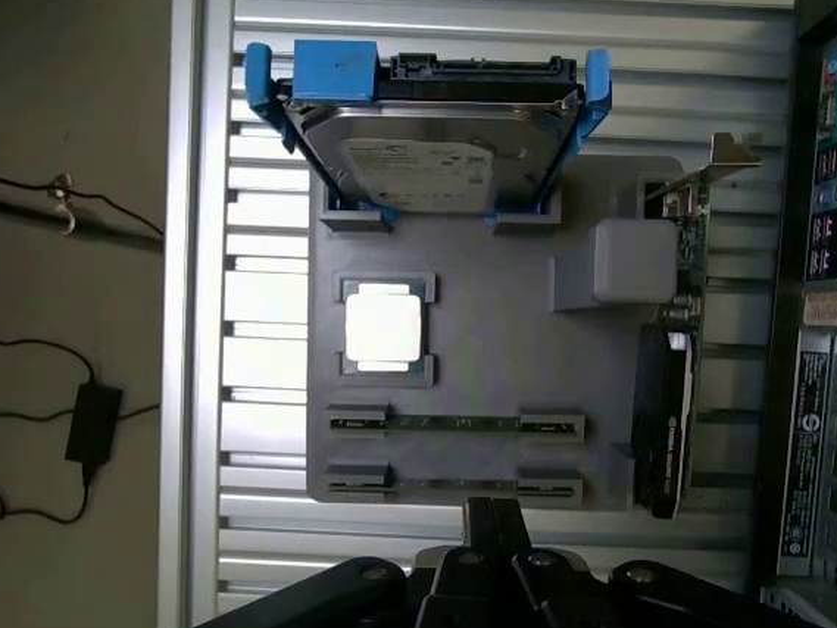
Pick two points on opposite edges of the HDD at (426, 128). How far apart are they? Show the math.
Real span: about 11.3 cm
Edges: (267, 122), (589, 135)
Span in the image = sqrt((589 - 267)^2 + (135 - 122)^2) = 322 px
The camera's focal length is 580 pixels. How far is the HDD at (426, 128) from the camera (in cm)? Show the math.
Depth = focal length * real span / span in the image = 580 * 11.3 / 322 = 20.4 cm
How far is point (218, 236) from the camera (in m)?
0.347
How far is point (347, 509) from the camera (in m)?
0.351
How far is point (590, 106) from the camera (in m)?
0.183
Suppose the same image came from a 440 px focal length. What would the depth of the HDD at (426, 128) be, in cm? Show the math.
Depth = focal length * real span / span in the image = 440 * 11.3 / 322 = 15.4 cm
